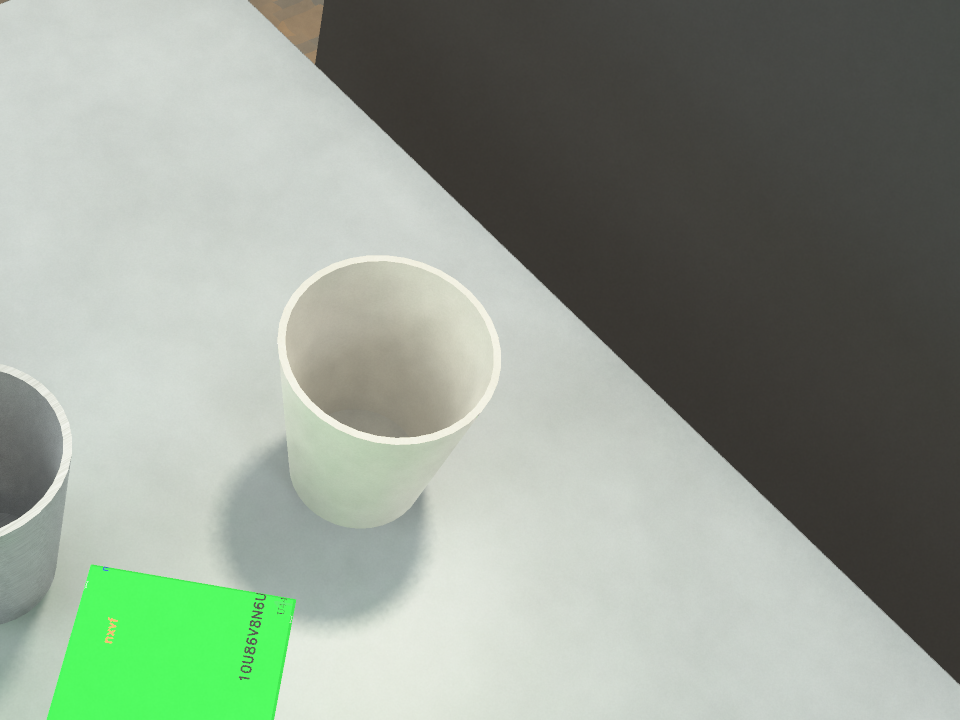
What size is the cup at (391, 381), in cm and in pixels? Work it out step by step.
True span ≈ 11.5 cm
Endpoints: (380, 255), (404, 512)
Span in pixels = √((404 - 380)² + (512 - 255)²) = 258 px
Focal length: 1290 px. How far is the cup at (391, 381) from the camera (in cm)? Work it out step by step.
Depth = focal length · true span / span in pixels = 1290 · 11.5 / 258 = 57.5 cm
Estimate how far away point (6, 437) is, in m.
0.498
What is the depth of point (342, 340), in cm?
56.1
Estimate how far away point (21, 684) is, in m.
0.508
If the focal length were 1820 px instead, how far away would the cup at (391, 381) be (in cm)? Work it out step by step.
Depth = focal length · true span / span in pixels = 1820 · 11.5 / 258 = 81.1 cm
